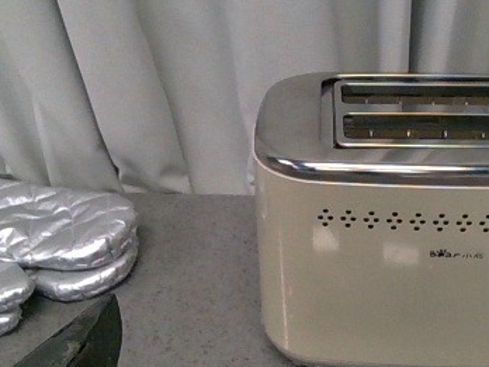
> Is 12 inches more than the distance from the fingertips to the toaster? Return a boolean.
true
